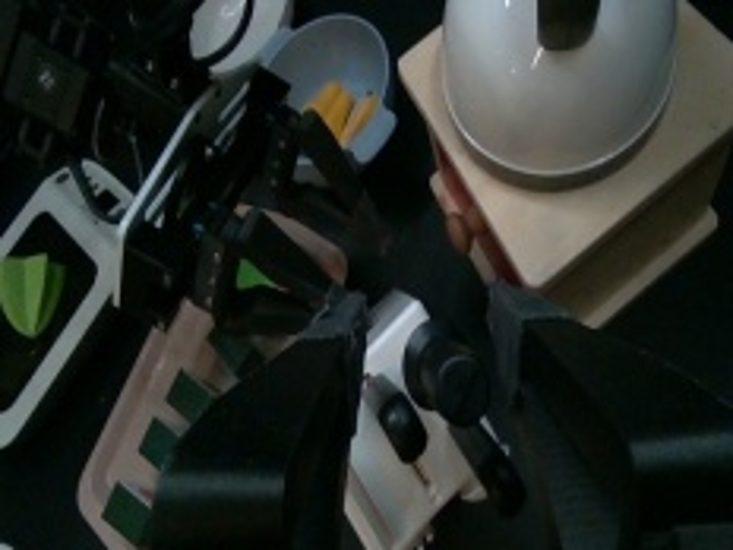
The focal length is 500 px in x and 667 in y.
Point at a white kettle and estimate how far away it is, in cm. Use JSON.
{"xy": [560, 14], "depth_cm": 19.5}
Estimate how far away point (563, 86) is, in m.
0.22
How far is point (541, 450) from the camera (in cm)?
11.5
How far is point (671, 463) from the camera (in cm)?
7.2
